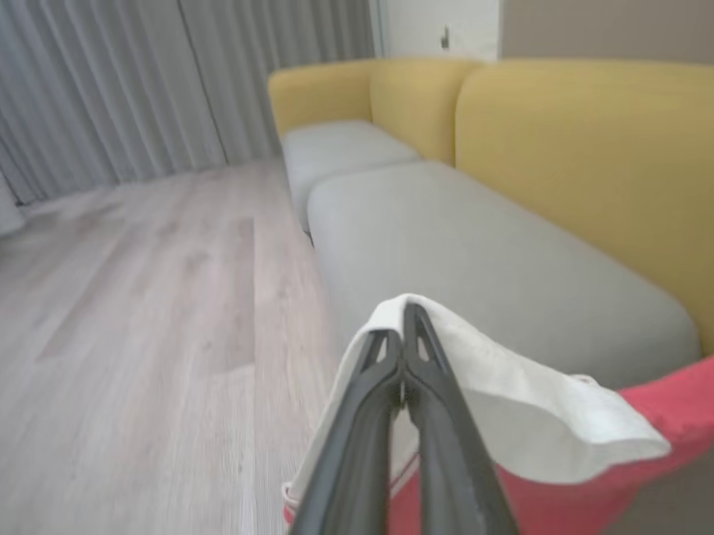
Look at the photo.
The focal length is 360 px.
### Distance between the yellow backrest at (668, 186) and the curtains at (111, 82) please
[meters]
3.584 m.

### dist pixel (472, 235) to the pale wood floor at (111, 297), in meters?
1.500 m.

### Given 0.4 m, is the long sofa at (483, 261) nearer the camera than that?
Nope.

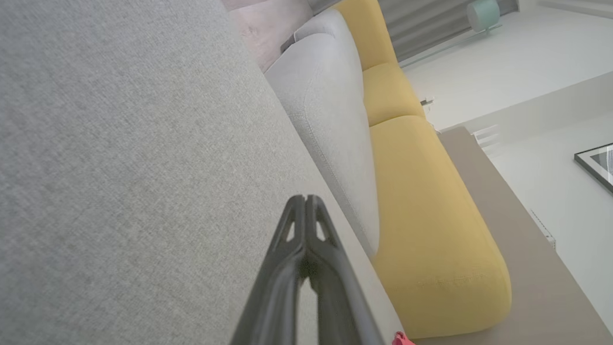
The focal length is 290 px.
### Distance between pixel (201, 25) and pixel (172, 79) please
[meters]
0.101 m.

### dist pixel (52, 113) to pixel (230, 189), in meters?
0.119 m.

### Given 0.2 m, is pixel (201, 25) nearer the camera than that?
Nope.

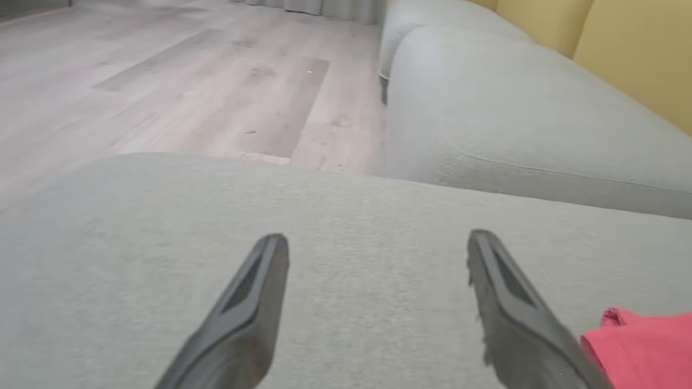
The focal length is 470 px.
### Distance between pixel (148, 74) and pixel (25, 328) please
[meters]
1.746 m.

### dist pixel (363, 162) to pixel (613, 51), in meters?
0.805 m.

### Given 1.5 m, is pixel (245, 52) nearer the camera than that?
Nope.

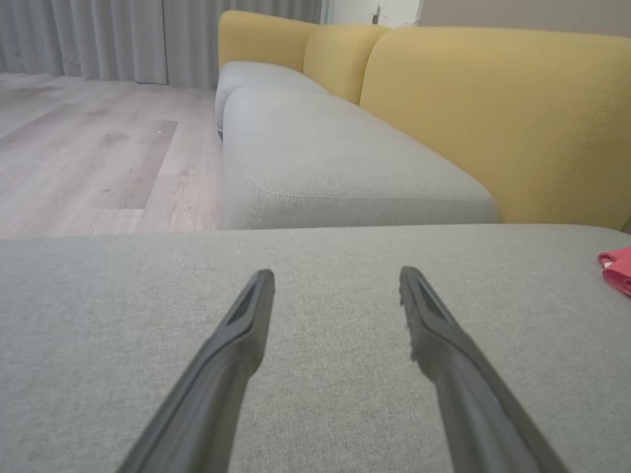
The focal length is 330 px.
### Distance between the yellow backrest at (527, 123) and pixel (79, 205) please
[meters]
1.306 m.

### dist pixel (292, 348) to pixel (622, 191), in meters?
0.828 m.

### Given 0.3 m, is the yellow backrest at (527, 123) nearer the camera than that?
Nope.

